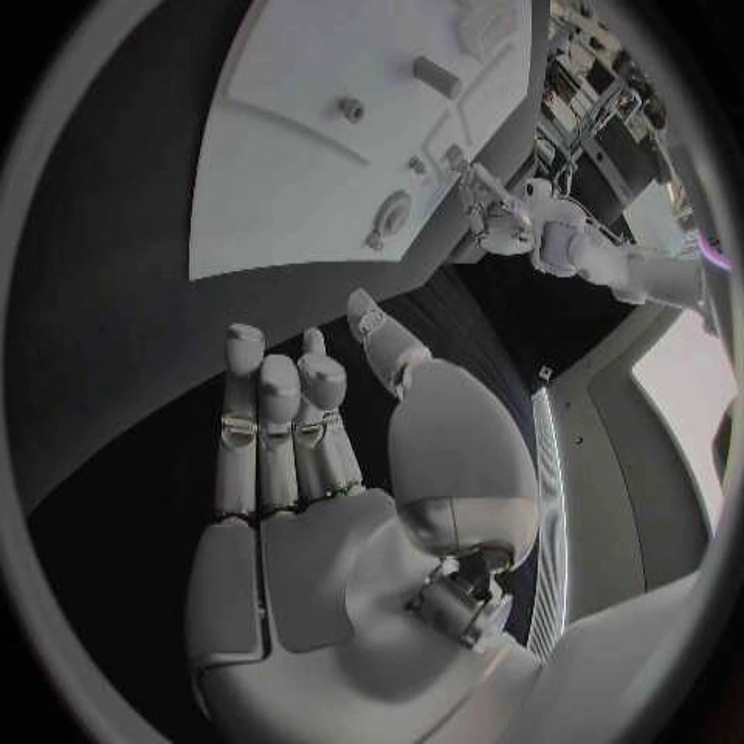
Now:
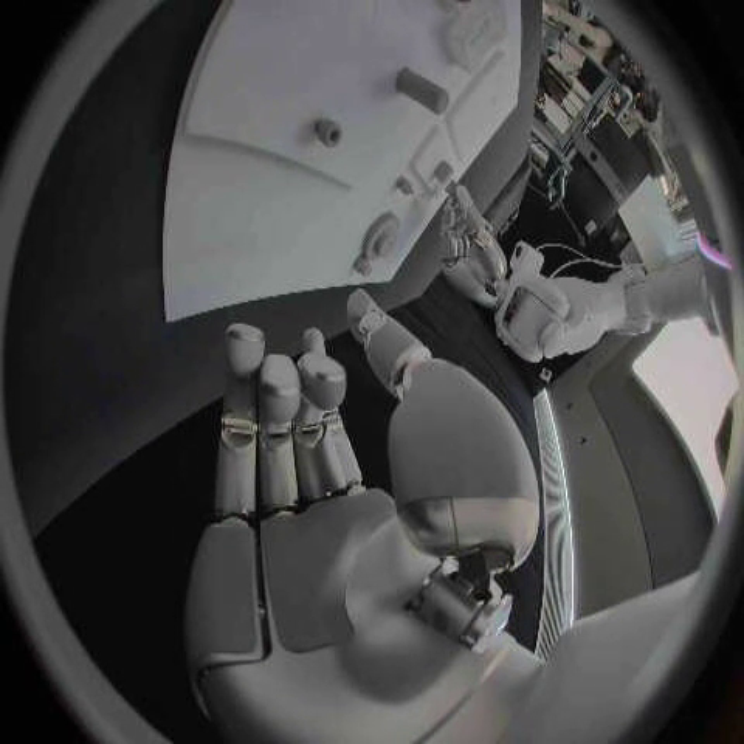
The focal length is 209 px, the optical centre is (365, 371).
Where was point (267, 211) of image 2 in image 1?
[291, 177]
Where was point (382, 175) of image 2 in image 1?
[397, 154]
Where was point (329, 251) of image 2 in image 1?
[344, 224]
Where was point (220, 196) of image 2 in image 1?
[250, 156]
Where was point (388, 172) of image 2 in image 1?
[402, 151]
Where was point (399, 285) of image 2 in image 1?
[407, 266]
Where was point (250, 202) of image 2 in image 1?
[276, 166]
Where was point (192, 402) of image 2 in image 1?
[203, 367]
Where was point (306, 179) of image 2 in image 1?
[328, 150]
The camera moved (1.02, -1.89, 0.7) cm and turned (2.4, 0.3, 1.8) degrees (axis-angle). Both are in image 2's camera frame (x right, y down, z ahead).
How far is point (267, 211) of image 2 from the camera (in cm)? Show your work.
Same point in image 1: (291, 177)
Lens distortion: too large to triangulate
Depth ≈ 12.6 cm
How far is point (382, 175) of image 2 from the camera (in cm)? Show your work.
Same point in image 1: (397, 154)
Lens distortion: too large to triangulate
Depth ≈ 17.5 cm
